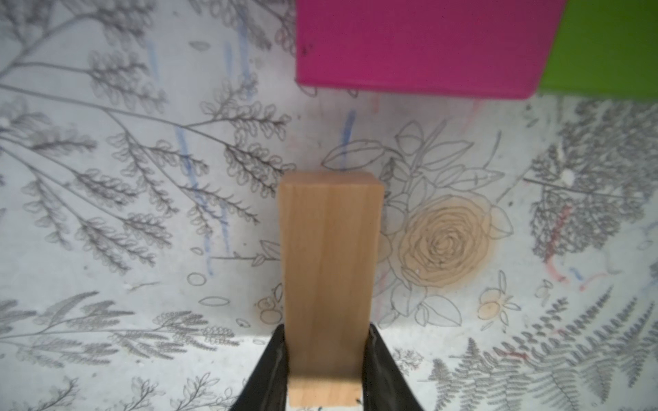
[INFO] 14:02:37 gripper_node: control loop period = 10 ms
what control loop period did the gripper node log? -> 10 ms
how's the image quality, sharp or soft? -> It's a bit soft and blurry, with darker corners.
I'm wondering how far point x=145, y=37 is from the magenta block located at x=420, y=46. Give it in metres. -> 0.069 m
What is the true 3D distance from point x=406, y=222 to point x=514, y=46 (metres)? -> 0.054 m
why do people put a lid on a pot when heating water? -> The lid traps heat and steam, so the water boils faster.
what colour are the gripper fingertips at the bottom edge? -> black
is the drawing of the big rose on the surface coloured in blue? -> No, the big rose is shaded a tan or light orange colour.
